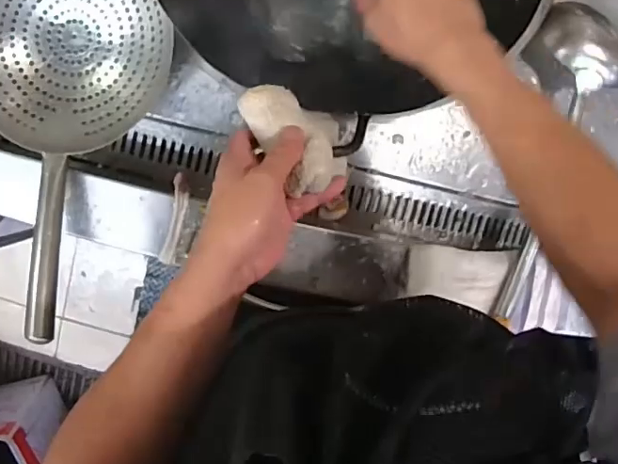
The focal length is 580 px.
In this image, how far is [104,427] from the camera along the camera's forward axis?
383 millimetres

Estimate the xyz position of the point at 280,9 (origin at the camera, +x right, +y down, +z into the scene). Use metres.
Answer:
(-0.026, -0.219, 0.546)

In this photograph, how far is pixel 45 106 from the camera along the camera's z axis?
0.59m

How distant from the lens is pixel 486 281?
0.68 metres

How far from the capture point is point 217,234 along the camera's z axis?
415mm

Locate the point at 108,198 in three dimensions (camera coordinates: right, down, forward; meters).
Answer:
(-0.223, -0.035, 0.624)

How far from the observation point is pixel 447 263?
2.195 ft

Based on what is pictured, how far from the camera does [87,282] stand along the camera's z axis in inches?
54.35

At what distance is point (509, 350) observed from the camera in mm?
317

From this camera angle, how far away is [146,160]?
2.209 ft

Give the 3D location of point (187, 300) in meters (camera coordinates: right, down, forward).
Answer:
(-0.085, 0.049, 0.407)

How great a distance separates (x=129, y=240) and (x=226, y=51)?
0.25m

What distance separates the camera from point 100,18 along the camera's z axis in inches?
22.81
